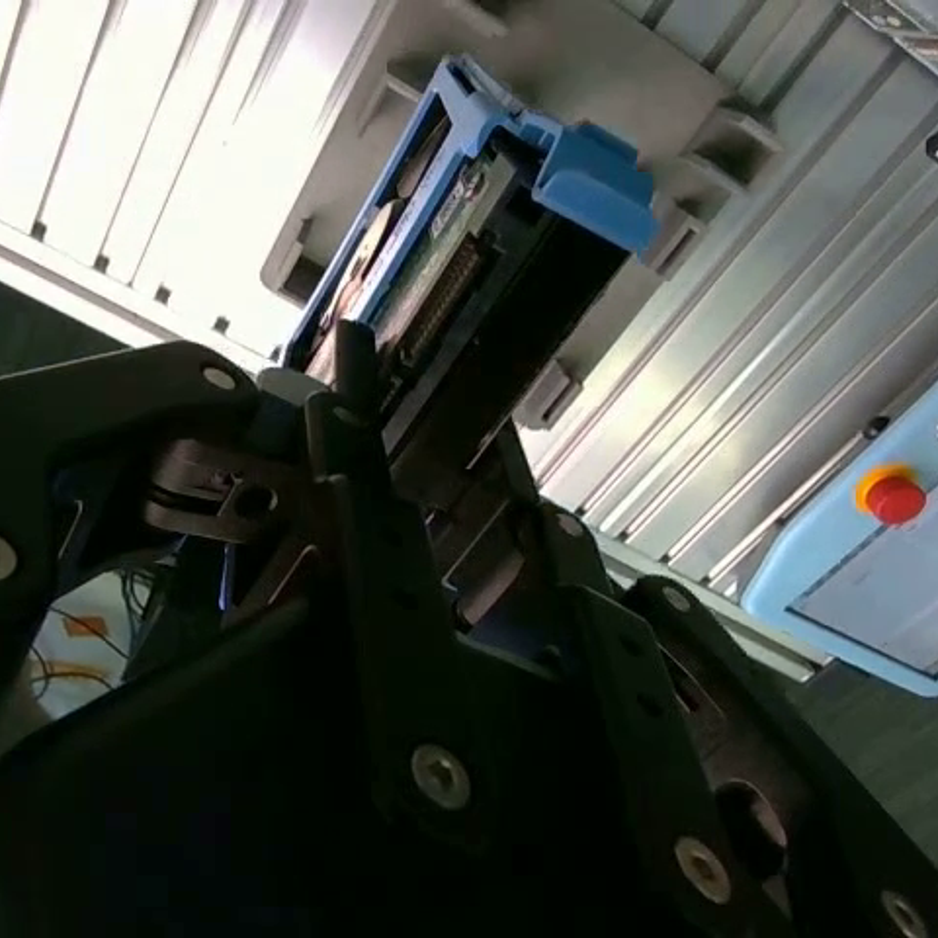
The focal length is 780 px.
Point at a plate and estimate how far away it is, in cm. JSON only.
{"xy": [552, 59], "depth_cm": 39.0}
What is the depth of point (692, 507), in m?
0.539
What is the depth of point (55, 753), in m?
0.061
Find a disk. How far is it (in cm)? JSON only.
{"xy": [483, 217], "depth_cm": 12.7}
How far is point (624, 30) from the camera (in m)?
0.382
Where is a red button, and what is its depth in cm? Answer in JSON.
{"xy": [894, 499], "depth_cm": 46.2}
